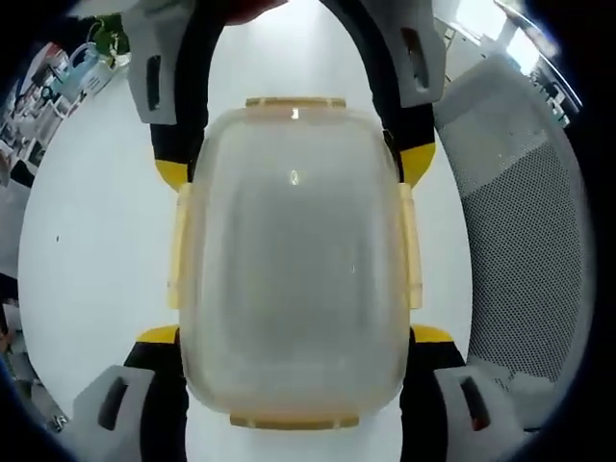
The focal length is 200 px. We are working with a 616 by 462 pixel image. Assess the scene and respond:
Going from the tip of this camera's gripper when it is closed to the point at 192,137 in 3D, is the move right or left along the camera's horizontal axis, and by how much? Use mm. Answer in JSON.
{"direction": "left", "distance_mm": 52}

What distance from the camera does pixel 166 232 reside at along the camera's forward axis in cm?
16.2

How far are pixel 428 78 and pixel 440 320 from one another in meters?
0.185

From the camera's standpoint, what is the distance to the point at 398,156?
0.091 meters

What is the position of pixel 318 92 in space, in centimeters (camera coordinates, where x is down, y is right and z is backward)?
(-17.4, 1.6, -20.9)

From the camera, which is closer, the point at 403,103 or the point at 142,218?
the point at 403,103

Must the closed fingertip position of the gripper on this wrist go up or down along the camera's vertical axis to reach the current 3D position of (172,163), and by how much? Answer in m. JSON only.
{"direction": "up", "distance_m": 0.087}

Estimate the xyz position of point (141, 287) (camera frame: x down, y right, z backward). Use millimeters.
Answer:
(53, -160, -148)

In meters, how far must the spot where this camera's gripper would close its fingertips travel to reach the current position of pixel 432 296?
0.120

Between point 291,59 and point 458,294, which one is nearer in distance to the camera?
point 458,294

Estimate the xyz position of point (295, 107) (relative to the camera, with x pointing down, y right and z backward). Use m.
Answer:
(-0.078, -0.006, -0.109)

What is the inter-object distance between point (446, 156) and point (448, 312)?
176 mm

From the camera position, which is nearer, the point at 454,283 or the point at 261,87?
the point at 454,283

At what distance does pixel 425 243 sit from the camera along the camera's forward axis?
16.3 centimetres

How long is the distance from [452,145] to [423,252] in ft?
0.561

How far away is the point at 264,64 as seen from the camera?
0.230 m

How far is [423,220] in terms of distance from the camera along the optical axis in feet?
0.552

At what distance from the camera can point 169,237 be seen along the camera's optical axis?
0.527ft

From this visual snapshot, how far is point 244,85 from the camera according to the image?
21.5cm

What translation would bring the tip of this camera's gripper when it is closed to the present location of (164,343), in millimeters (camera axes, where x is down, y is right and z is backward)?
(-1, -61, 59)

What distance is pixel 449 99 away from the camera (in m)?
0.181

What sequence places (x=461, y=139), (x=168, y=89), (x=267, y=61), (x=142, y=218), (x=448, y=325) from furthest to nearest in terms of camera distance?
(x=267, y=61)
(x=461, y=139)
(x=142, y=218)
(x=448, y=325)
(x=168, y=89)

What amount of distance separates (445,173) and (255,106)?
20.4 cm

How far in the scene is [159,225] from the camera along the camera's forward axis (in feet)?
0.536

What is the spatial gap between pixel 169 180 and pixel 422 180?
0.215m

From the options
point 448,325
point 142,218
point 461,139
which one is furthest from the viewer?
point 461,139

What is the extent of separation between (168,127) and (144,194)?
6.15 inches
